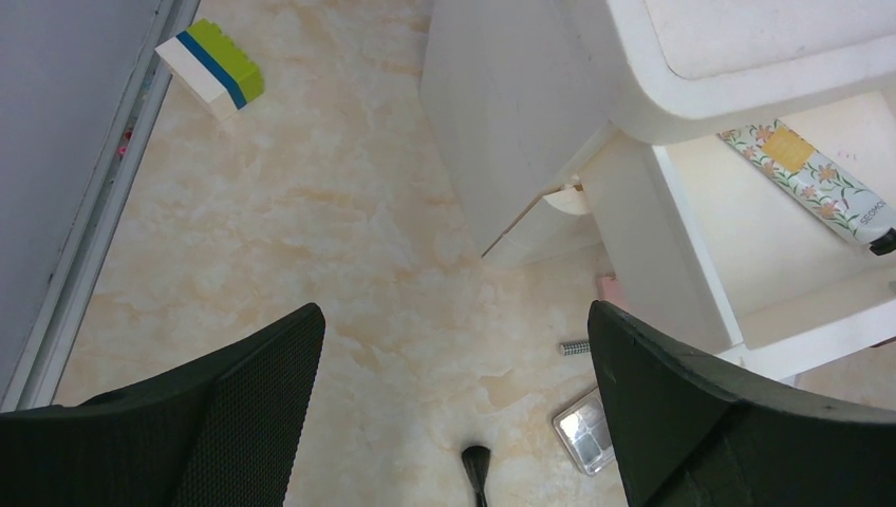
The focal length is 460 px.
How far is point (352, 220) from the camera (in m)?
0.387
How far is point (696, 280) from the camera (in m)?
0.178
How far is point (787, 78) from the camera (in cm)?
17.2
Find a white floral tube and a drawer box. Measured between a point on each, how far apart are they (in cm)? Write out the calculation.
White floral tube: at (832, 194), depth ≈ 25.2 cm
Drawer box: at (742, 277), depth ≈ 24.9 cm
Offset across the image ≈ 7.0 cm
Depth offset = 25.2 - 24.9 = 0.3 cm
Distance = √(offset across the image² + depth offset²) = √(7.0² + 0.3²) = 7.0 cm
